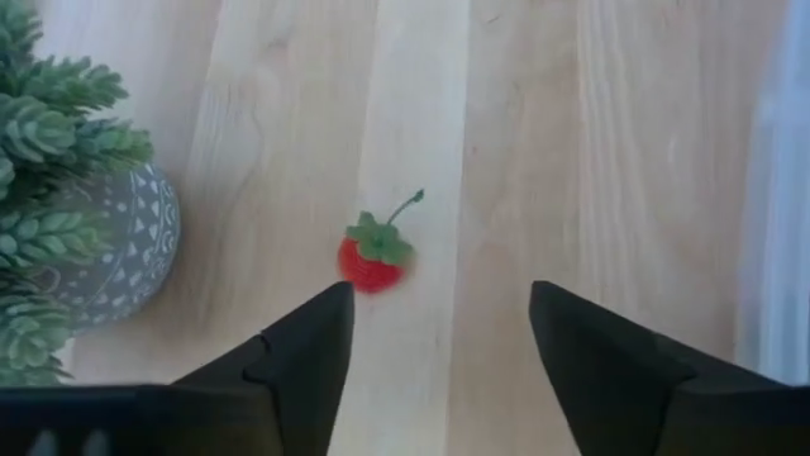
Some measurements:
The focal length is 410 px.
### Is it wrong to say the red strawberry located at [370, 257] isn't to the right of the green spiky plant located at [46, 237]?
(A) yes
(B) no
A

### Panning a tight window horizontally from the red strawberry located at [370, 257] toward the green spiky plant located at [46, 237]: is that a pan to the right or left?
(A) left
(B) right
A

### If I tell someone to run a cable straight from the camera to one object, which needs more cable, the green spiky plant located at [46, 237] or the red strawberry located at [370, 257]?
(A) the red strawberry
(B) the green spiky plant
A

